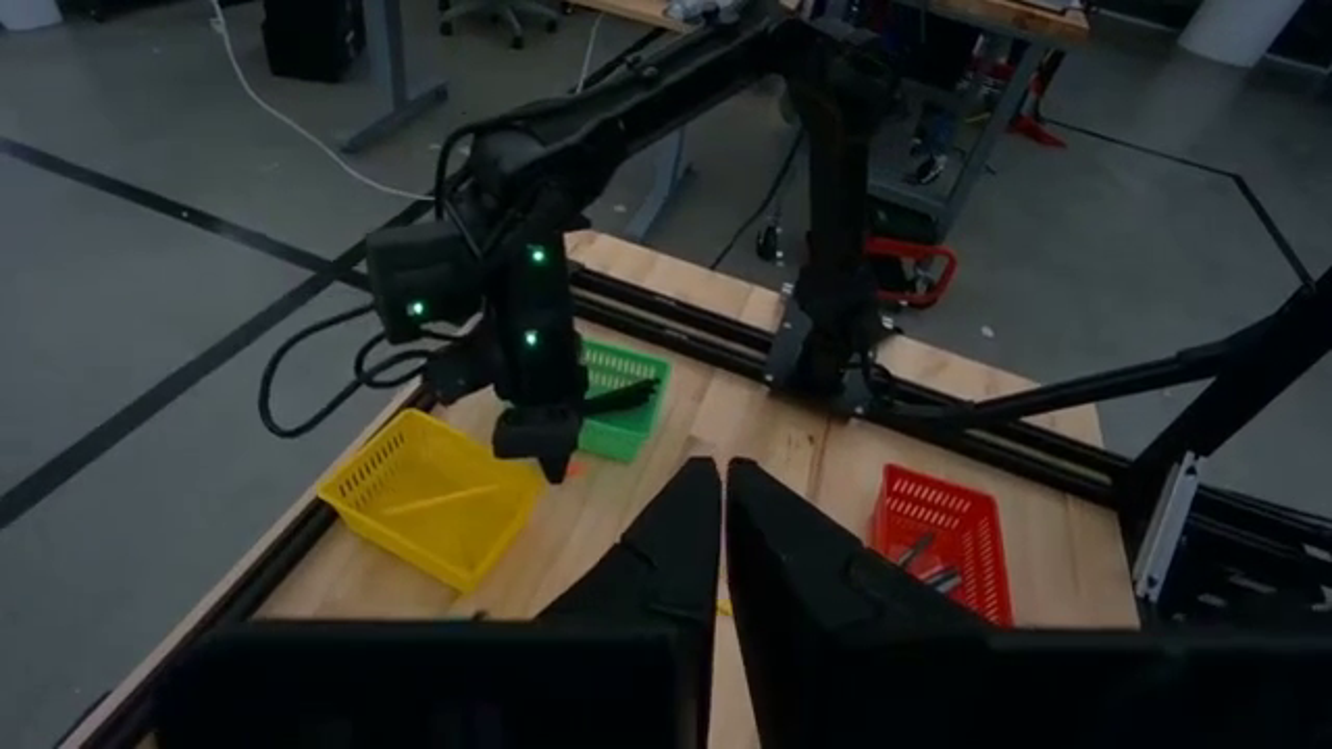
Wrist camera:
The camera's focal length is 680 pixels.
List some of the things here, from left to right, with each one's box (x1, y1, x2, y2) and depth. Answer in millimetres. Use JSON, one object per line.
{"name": "yellow plastic basket", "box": [318, 410, 545, 593], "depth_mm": 600}
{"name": "red plastic basket", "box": [872, 464, 1014, 626], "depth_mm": 668}

